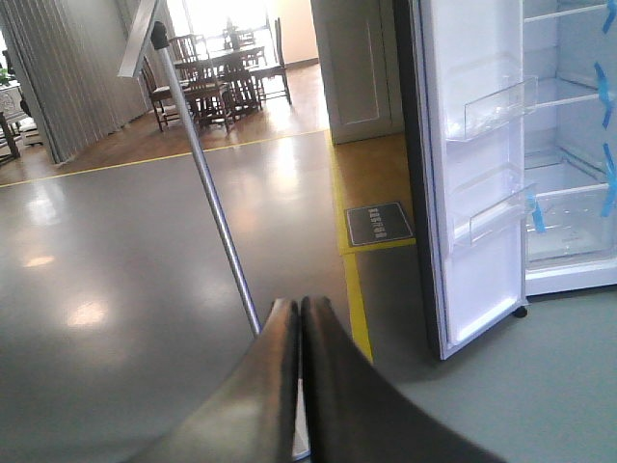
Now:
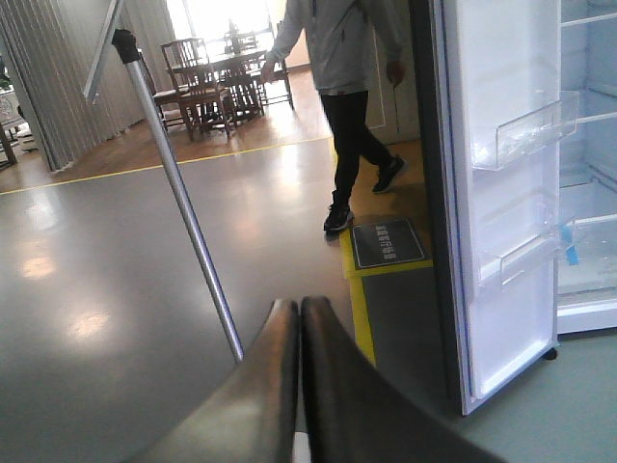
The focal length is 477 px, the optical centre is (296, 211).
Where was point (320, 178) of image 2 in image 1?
[316, 168]
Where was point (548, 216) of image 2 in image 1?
[514, 186]
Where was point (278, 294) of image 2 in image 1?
[275, 272]
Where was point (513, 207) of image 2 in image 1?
[483, 177]
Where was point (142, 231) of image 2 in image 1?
[147, 217]
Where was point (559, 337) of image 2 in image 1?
[528, 297]
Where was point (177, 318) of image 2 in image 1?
[185, 291]
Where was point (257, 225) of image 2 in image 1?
[257, 210]
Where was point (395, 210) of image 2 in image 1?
[387, 195]
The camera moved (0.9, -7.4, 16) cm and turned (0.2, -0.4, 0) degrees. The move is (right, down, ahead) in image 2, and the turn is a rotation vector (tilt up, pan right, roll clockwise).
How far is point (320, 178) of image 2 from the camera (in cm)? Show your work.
Match in image 1: (316, 168)
Lens distortion: small
Corrected for the turn = (316, 168) rotated by (-0.2, 0.4, 0) degrees = (319, 170)
Parallax in y = 170 - 178 = -8 px, too small to triangulate
Depth by eye ≈ 315.1 cm
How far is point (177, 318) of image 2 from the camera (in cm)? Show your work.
Match in image 1: (185, 291)
Lens distortion: small
Corrected for the turn = (185, 291) rotated by (-0.2, 0.4, 0) degrees = (188, 293)
Parallax in y = 293 - 318 = -25 px
Pixels from centre = 293 - 211 = 82 px
Depth = (focal length × move down - pixels from centre × move ahead) / parallax = (477 × (-7.4) - 82 × 16) / (-25) = (-3529.8 - 1312) / (-25) = -4841.8 / (-25) = 193.7 cm
